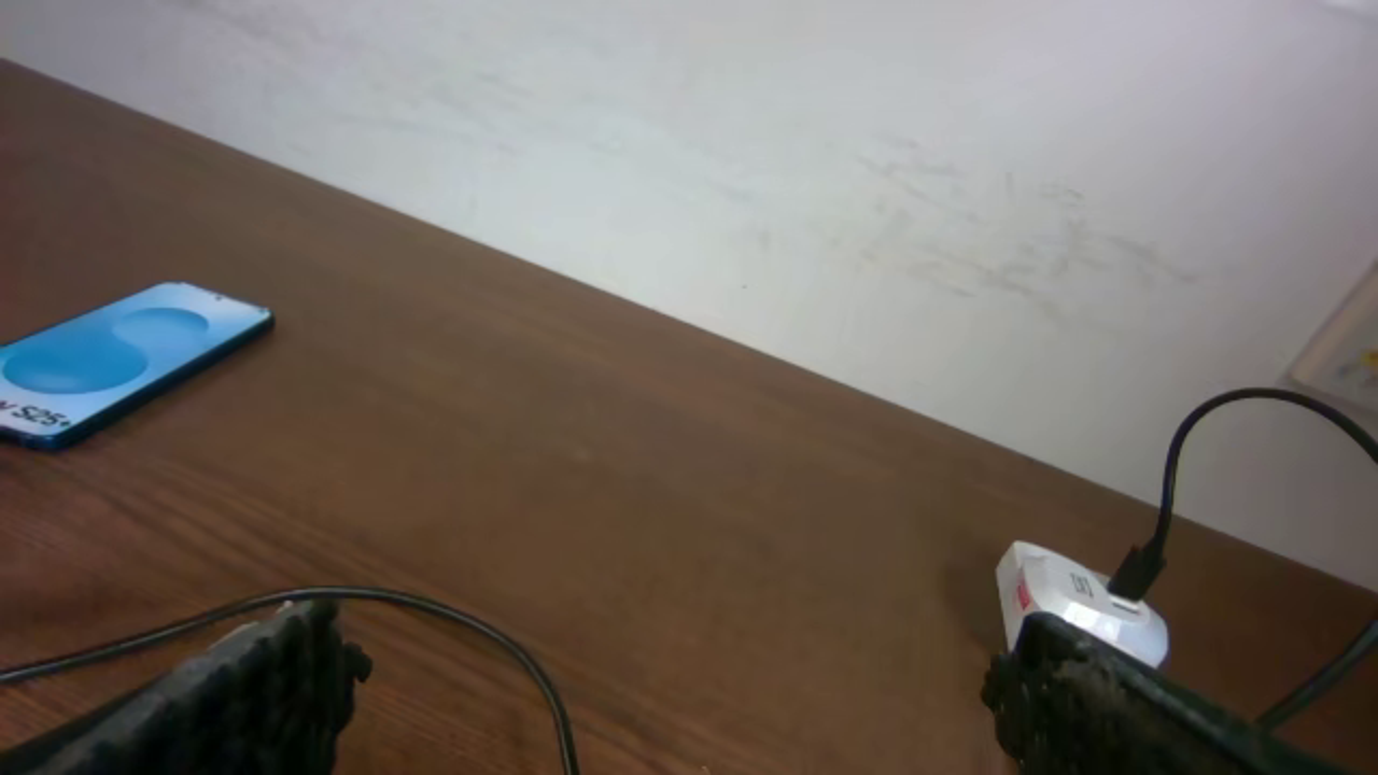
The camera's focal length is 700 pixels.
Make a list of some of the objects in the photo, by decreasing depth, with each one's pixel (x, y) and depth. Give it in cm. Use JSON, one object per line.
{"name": "white wall socket", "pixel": [1342, 358], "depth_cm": 51.4}
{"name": "white plastic adapter", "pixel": [1030, 578], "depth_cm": 35.6}
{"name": "black cable", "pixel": [1137, 571], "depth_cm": 34.4}
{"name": "blue smartphone", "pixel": [61, 384], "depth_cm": 33.5}

